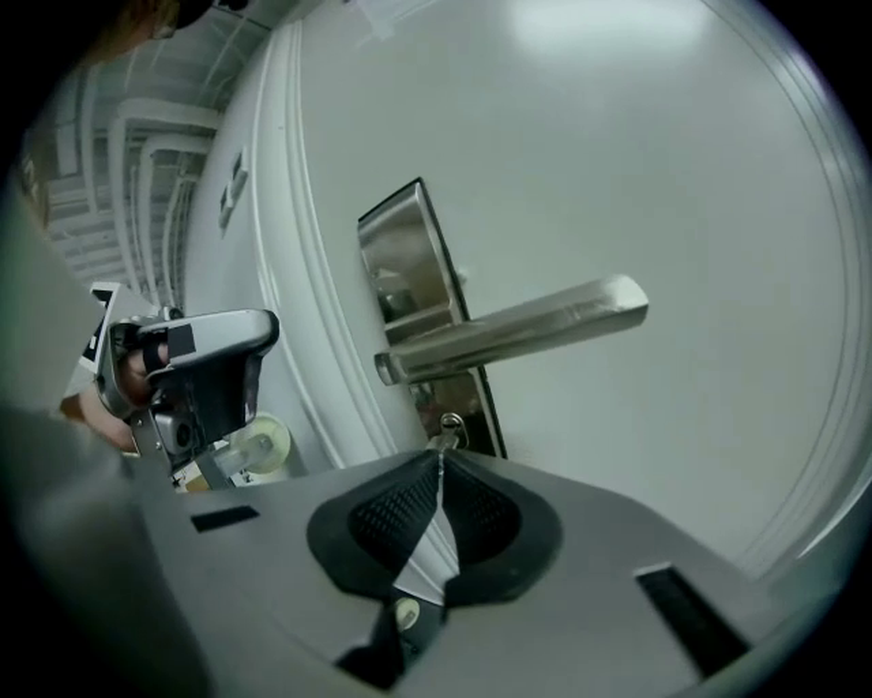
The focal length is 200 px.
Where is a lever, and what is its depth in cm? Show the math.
Pixel: (518, 326)
Edge pixels: (505, 309), (518, 356)
Apparent size = √((518 - 505)² + (356 - 309)²) = 49 px
Actual size ≈ 1.9 cm
Distance = focal length × actual size / apparent size = 200 × 1.9 / 49 = 7.8 cm
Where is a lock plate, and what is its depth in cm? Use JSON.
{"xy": [402, 258], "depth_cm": 14.5}
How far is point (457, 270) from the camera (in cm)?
14.0
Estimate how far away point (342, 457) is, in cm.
24.5
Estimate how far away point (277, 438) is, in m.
0.336
